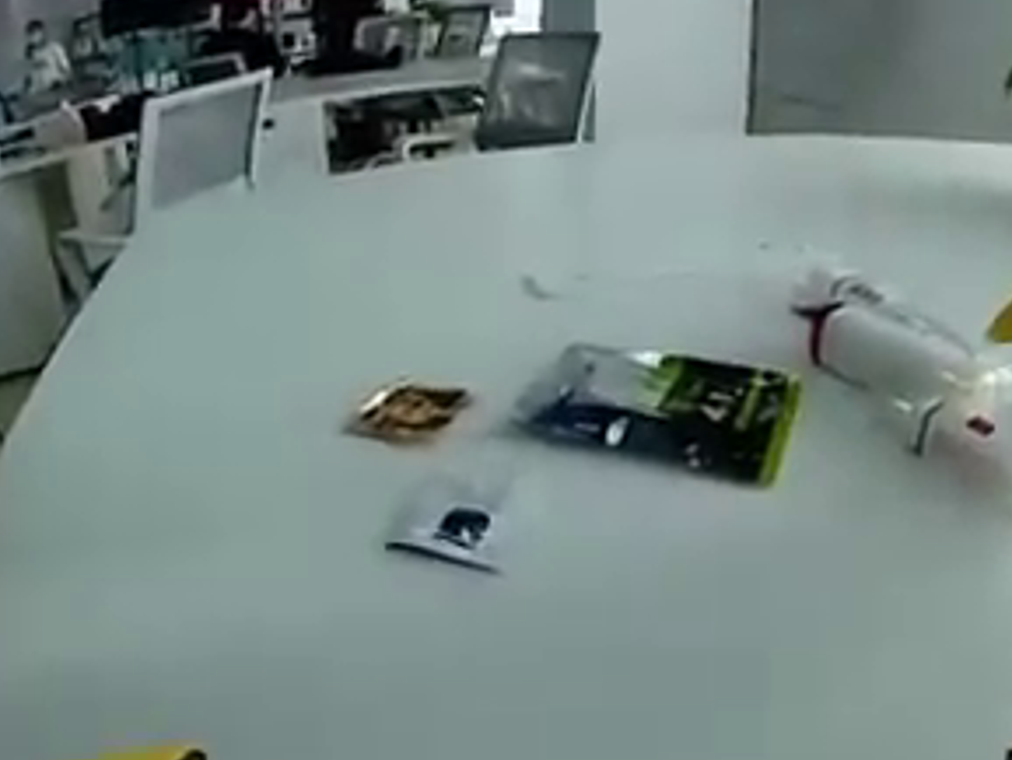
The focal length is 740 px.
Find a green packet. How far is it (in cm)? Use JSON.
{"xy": [698, 415], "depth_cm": 43.4}
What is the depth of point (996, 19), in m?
2.309
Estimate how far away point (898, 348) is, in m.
0.441
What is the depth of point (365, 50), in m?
2.967
